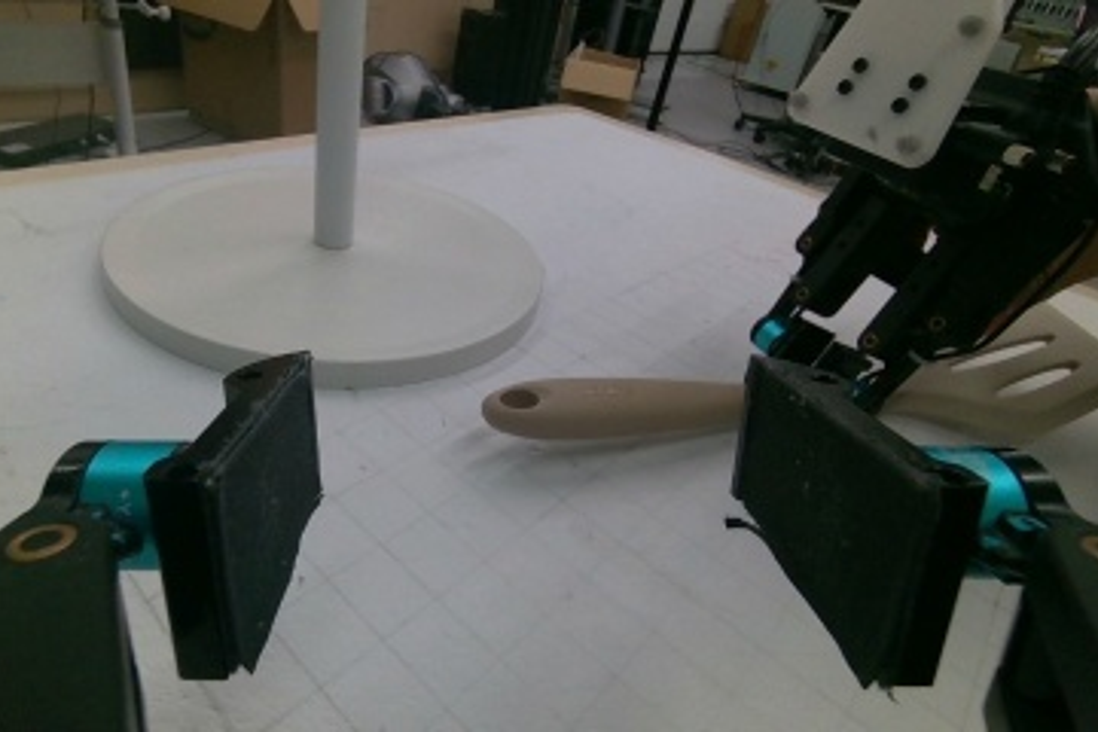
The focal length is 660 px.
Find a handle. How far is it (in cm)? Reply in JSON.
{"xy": [556, 407], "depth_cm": 22.9}
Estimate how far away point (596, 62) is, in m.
2.576
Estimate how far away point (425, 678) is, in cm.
16.4
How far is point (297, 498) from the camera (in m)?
0.096
